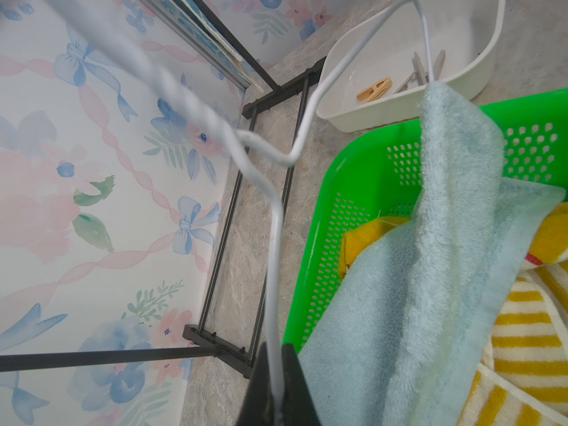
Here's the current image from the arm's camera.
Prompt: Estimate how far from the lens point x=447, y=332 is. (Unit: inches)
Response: I'd estimate 5.3 inches.

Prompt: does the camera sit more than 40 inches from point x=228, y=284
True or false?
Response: false

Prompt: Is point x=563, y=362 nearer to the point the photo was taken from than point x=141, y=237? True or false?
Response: true

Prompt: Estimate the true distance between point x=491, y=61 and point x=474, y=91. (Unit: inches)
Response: Roughly 1.1 inches in a straight line.

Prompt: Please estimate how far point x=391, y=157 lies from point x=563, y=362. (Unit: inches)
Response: Around 8.3 inches.

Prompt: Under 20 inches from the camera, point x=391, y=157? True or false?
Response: true

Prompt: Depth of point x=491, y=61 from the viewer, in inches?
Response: Roughly 10.6 inches.

